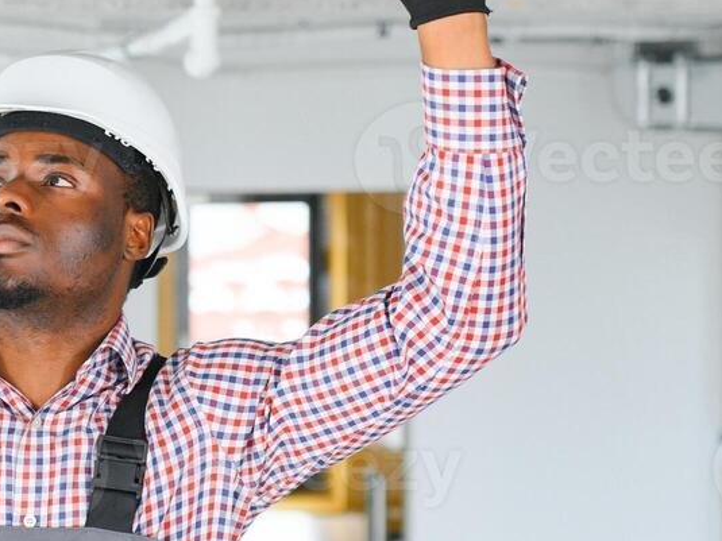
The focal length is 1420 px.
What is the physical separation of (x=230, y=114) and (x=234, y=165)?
0.59ft

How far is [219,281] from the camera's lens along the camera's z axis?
7.02m

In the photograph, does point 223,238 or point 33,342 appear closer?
point 33,342

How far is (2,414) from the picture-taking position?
163cm

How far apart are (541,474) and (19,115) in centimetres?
373

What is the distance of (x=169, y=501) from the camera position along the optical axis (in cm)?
163

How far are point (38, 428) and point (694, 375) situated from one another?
393 cm

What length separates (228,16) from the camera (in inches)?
126

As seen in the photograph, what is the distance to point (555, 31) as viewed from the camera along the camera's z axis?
158 inches

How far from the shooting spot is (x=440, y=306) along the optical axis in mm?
1516

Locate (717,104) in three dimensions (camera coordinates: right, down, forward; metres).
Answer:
(1.05, -0.50, 4.42)

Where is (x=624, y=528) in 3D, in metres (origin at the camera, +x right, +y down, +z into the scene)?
(0.91, 0.90, 5.25)

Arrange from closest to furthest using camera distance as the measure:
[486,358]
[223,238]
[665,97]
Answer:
[486,358], [665,97], [223,238]

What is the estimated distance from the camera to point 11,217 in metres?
1.63

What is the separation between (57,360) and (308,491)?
19.6ft

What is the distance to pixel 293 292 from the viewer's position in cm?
712

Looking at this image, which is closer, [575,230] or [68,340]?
[68,340]

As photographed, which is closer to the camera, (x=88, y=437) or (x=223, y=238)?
(x=88, y=437)

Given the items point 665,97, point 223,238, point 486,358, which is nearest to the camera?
point 486,358

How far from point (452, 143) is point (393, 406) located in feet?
1.18

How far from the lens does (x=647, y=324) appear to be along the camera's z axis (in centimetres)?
522

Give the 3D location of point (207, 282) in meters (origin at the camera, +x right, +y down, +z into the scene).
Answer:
(-0.76, 0.06, 6.99)

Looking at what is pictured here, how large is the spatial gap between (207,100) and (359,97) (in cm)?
53
